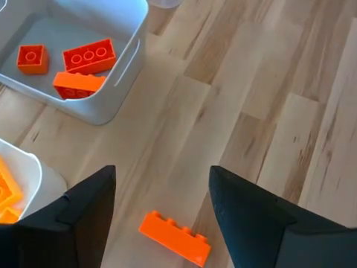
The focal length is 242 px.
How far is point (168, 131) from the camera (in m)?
0.284
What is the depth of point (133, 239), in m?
0.248
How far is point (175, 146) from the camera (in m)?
0.277
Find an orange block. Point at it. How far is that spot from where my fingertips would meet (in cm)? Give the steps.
Where the fingertips would meet: pixel (166, 178), depth ≈ 11.0 cm
Orange block: pixel (174, 237), depth ≈ 21.8 cm
Ahead = object depth - fingertip depth = 21.8 - 11.0 = 10.8 cm
Right of the fingertips ≈ 1.7 cm
Down from the fingertips ≈ 7.3 cm
Distance = √(ahead² + right² + down²) = √(10.8² + 1.7² + 7.3²) = 13.1 cm
